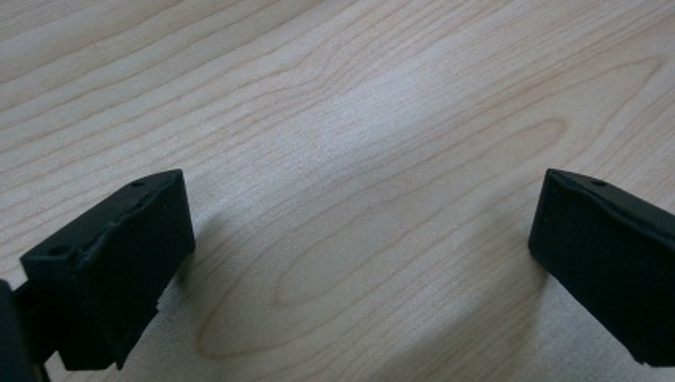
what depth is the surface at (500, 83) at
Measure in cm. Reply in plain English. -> Relative to the camera, the surface at (500, 83) sits at a depth of 11.8cm.
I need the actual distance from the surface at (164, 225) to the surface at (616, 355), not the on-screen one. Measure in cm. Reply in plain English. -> The surface at (164, 225) and the surface at (616, 355) are 11.7cm apart.
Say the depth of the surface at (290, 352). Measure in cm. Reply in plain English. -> Seen from the camera, the surface at (290, 352) lies at a depth of 9.0cm.
